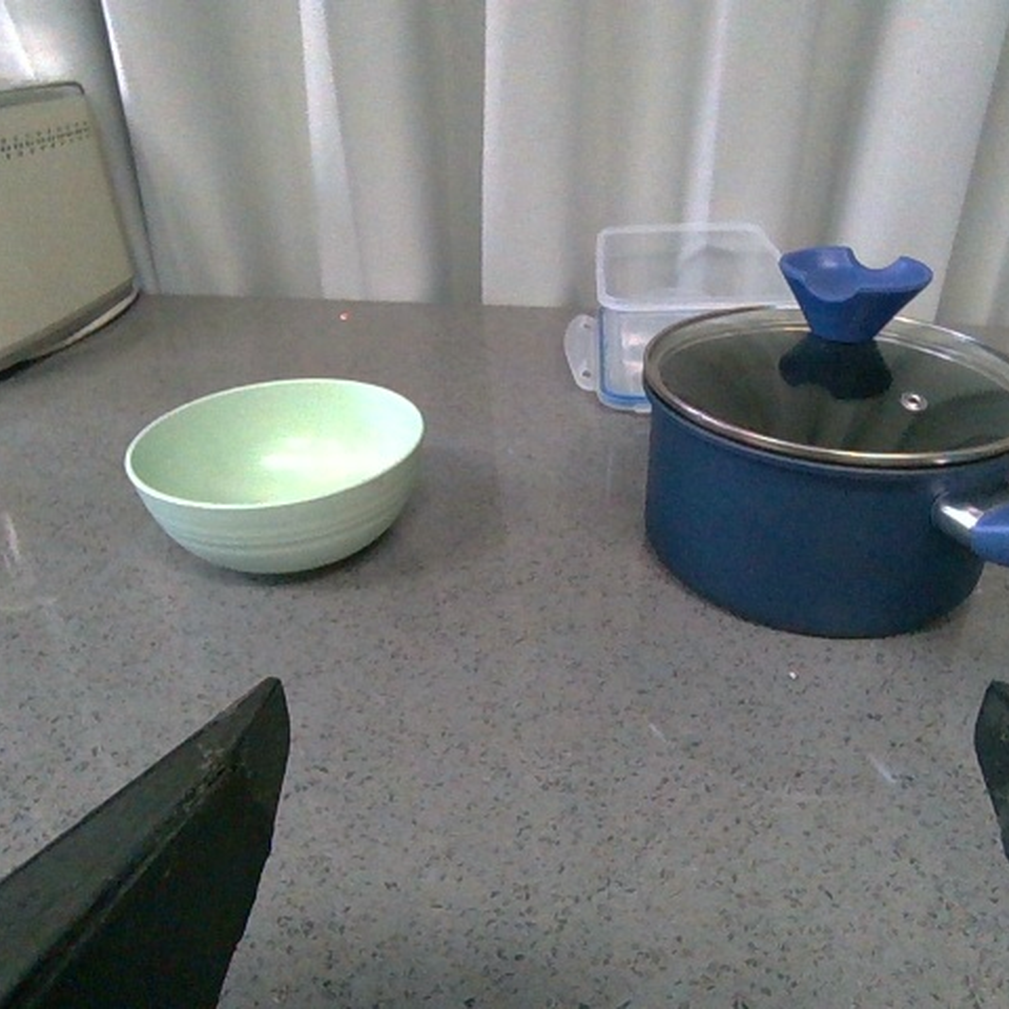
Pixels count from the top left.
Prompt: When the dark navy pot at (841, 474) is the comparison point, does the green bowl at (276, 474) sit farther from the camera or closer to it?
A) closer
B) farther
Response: B)

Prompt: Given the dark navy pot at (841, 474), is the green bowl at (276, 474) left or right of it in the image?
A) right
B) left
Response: B)

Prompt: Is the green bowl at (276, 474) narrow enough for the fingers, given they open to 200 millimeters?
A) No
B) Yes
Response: B)

